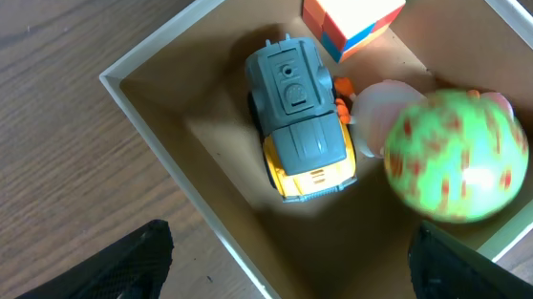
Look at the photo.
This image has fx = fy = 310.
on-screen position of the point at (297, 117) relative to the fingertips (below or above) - above
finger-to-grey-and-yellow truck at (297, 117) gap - 3.6 in
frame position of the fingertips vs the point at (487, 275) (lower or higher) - higher
